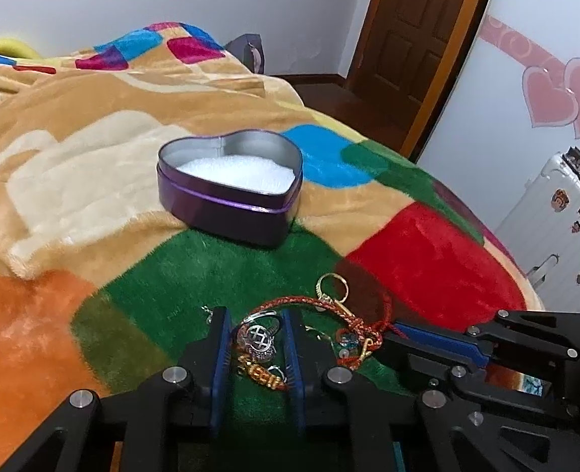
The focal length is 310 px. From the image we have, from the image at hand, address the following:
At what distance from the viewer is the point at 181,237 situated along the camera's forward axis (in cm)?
18.1

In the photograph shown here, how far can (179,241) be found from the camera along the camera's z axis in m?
0.18

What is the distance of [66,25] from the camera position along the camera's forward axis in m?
0.79

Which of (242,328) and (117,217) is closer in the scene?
(242,328)

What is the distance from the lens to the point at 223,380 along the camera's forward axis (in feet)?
0.26

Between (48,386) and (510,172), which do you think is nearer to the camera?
(48,386)

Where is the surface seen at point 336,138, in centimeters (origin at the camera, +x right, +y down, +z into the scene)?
(5.0, -10.3, 31.4)

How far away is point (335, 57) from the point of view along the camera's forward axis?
1.93 metres

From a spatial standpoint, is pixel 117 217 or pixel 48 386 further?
pixel 117 217

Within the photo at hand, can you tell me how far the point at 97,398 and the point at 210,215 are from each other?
126mm

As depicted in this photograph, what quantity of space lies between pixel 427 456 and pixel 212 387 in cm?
5.8

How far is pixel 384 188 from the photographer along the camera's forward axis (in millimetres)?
257

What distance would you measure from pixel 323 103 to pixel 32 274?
1887mm

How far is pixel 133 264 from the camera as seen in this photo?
6.27 inches

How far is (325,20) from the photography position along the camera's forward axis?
1623mm

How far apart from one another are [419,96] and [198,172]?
6.049 feet

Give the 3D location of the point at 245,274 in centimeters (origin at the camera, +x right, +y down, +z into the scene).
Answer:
(-2.4, 2.1, 17.0)

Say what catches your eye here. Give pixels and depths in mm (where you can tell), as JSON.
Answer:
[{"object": "silver pendant", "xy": [258, 339], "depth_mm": 138}, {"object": "white suitcase", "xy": [556, 221]}, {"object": "purple heart-shaped tin", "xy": [230, 196], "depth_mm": 167}, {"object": "brown door", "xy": [419, 14], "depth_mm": 1365}]
